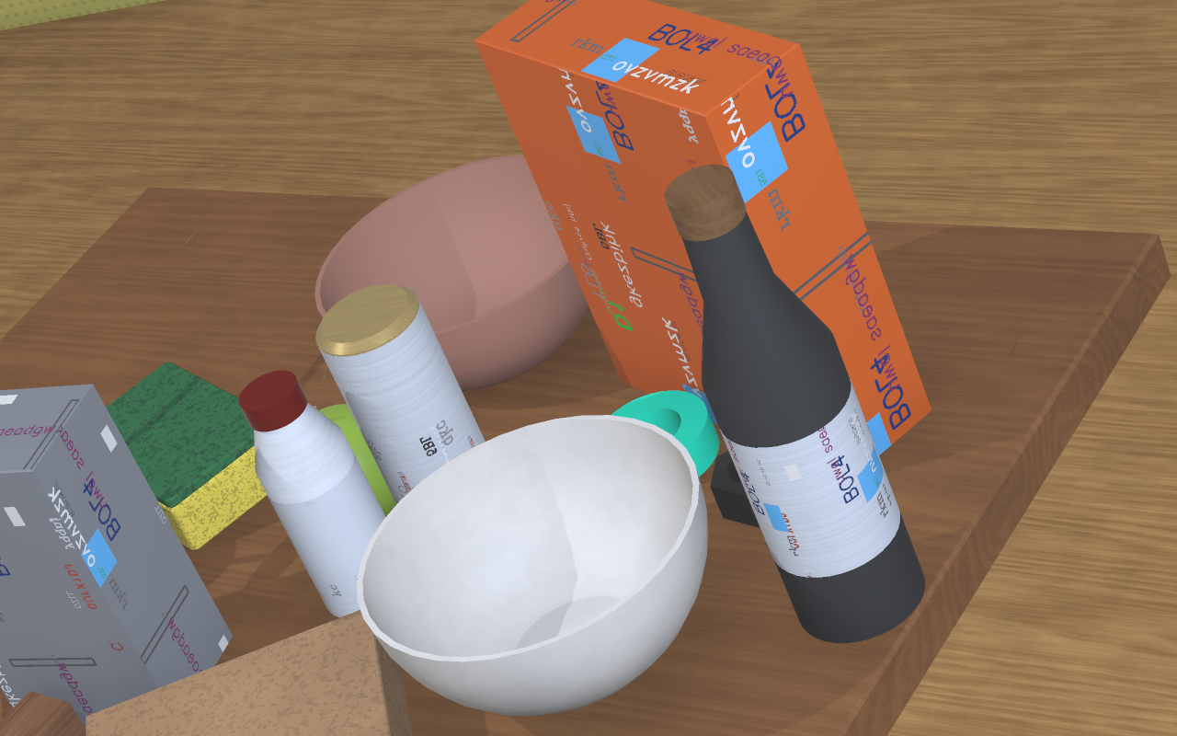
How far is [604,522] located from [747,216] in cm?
23.9

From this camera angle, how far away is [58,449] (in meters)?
1.39

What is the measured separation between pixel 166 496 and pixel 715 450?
0.955 feet

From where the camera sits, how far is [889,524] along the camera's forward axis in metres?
1.32

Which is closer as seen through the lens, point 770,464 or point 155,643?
point 770,464

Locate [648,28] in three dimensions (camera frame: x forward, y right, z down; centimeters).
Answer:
(139.8, 2.8, -15.7)

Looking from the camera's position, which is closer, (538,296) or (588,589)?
(588,589)

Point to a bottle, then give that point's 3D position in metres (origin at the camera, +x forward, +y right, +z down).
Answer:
(794,426), at (1.274, 0.087, 0.025)

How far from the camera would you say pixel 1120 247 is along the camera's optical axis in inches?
59.40

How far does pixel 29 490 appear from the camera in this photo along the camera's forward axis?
4.544 ft

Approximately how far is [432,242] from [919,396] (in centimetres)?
34.2

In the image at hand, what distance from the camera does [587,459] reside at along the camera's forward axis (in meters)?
1.43

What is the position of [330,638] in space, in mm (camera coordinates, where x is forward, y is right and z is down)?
(1412, -120, 126)

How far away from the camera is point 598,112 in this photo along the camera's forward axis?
139.6cm

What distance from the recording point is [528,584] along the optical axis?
1438 mm

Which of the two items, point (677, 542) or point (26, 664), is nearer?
point (677, 542)

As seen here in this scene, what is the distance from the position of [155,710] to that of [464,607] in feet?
0.50

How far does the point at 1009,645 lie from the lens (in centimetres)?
266.0

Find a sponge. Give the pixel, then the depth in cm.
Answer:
[190,451], 158.8 cm
